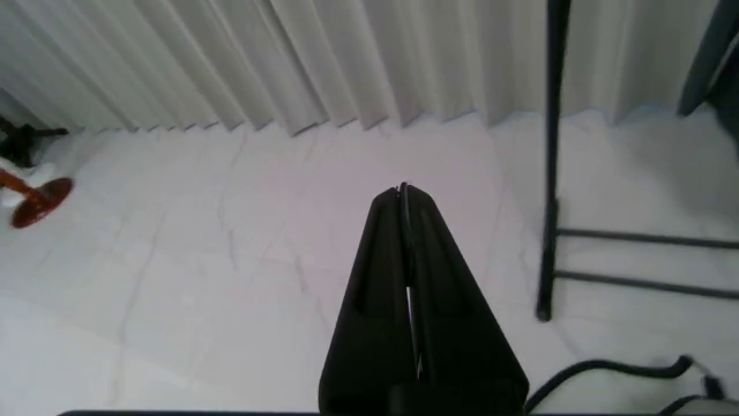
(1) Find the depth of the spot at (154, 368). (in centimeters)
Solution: The spot at (154, 368) is at a depth of 120.8 centimeters.
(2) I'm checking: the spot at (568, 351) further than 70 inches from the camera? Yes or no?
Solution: no
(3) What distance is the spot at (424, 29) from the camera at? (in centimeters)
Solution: The depth of the spot at (424, 29) is 129.9 centimeters.
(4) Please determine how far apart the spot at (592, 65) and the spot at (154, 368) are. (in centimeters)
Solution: The distance from the spot at (592, 65) to the spot at (154, 368) is 175.6 centimeters.
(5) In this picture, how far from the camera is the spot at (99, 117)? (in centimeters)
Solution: The spot at (99, 117) appears at a camera distance of 244.4 centimeters.
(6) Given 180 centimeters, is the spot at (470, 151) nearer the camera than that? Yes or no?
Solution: yes
